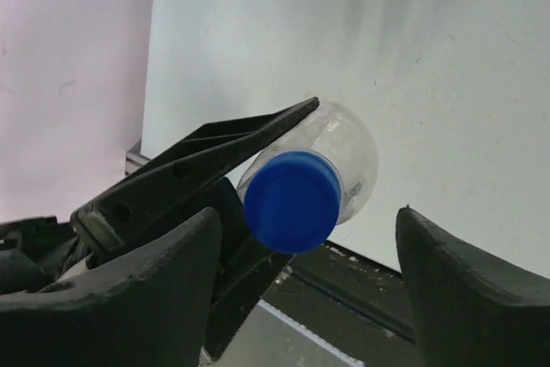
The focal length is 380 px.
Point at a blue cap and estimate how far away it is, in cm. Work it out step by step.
Position in the image: (294, 193)
Opposite edges: (292, 151), (292, 253)
Apparent size = 253 - 151 = 102 px
Physical size: about 3.1 cm
Depth = focal length * physical size / apparent size = 380 * 3.1 / 102 = 11.5 cm
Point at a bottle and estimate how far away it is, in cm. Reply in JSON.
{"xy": [310, 177], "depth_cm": 11.1}
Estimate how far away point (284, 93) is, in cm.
49.7
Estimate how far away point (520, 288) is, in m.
0.07
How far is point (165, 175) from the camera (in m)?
0.17
